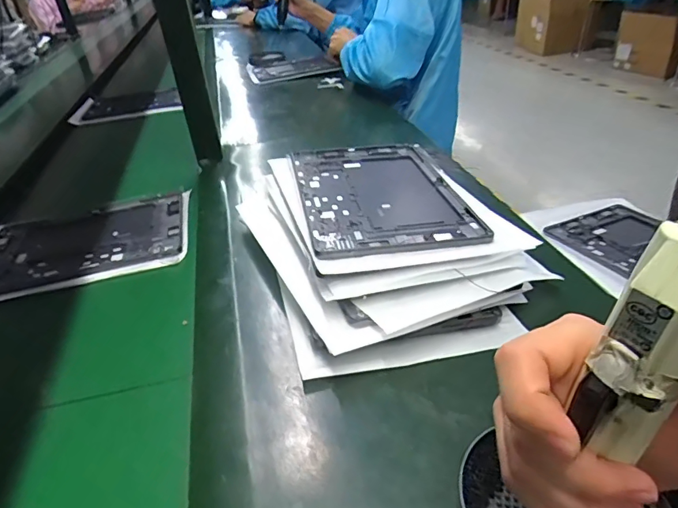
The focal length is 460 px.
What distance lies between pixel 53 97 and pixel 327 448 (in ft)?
6.42

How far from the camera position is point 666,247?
16.0cm

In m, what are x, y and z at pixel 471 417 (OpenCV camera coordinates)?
(0.097, 0.121, 0.346)

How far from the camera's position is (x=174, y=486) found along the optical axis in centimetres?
30.3

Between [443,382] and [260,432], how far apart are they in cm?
14.8

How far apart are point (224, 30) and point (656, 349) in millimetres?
2076

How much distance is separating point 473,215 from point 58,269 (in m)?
0.48

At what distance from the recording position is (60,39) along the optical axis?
198.8cm

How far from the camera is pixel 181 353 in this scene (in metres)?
0.41

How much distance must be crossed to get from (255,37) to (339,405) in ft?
5.82

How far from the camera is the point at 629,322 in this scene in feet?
0.56

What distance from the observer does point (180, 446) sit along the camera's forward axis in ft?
1.07

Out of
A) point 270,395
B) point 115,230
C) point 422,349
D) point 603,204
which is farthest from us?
point 603,204

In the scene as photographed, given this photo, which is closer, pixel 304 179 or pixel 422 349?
pixel 422 349

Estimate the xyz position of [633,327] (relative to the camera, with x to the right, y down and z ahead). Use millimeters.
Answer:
(103, 26, 169)

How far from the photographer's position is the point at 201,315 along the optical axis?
44.4 cm

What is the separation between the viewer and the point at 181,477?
1.007 feet

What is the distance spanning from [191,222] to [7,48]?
150.8 cm

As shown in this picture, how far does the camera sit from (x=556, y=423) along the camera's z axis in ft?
0.60

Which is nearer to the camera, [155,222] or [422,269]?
[422,269]

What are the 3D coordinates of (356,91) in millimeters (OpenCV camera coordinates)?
(37, -361, 1023)

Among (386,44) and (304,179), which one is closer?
(304,179)

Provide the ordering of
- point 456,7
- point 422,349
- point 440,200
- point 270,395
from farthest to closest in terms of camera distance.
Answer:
1. point 456,7
2. point 440,200
3. point 422,349
4. point 270,395
